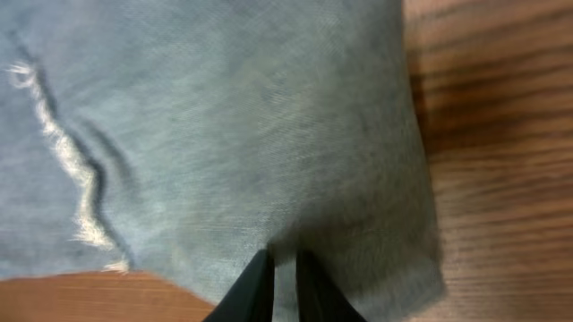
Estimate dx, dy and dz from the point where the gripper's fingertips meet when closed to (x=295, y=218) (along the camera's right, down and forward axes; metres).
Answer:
(0.005, -0.009, 0.031)

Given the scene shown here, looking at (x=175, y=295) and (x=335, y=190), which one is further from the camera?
(x=175, y=295)

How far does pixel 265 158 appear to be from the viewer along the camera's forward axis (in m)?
0.123

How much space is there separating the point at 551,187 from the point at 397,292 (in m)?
0.069

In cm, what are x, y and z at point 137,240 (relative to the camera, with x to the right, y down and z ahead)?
(-8.5, 4.7, 16.8)

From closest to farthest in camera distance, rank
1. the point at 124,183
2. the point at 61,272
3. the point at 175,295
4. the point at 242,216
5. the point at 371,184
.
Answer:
the point at 371,184
the point at 242,216
the point at 124,183
the point at 175,295
the point at 61,272

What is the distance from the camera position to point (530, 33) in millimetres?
84

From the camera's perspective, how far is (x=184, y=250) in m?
0.156

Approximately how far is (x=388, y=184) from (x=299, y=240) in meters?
0.046

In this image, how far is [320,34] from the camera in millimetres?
101

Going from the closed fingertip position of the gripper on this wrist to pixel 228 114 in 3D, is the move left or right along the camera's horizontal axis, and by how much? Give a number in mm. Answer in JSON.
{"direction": "left", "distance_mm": 23}

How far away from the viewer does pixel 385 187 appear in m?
0.111

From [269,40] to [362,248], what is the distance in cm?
9.0

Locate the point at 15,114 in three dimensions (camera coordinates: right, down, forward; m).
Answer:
(-0.170, -0.029, 0.182)

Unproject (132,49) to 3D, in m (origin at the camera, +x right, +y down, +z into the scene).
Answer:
(-0.069, -0.050, 0.132)

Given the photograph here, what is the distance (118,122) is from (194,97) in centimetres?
5.0

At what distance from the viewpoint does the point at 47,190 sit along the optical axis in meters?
0.199

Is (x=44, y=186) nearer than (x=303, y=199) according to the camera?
No

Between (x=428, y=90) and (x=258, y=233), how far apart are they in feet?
0.299

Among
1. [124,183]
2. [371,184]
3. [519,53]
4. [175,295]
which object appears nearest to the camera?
[519,53]

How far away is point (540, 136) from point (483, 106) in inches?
0.75

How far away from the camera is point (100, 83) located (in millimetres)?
145

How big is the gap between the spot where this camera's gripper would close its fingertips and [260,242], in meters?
0.042

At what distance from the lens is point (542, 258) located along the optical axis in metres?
0.101

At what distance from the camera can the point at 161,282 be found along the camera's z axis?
0.191m

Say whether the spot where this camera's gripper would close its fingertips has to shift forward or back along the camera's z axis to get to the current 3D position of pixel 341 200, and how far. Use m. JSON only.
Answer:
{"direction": "forward", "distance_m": 0.022}
